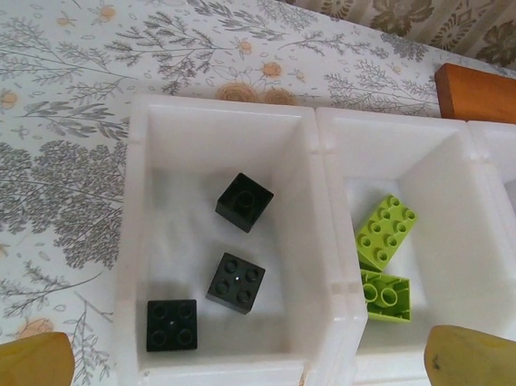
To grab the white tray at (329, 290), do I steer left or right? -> Right.
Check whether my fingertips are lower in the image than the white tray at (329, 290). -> Yes.
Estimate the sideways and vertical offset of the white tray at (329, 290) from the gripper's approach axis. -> 1.8 inches right, 1.9 inches down.
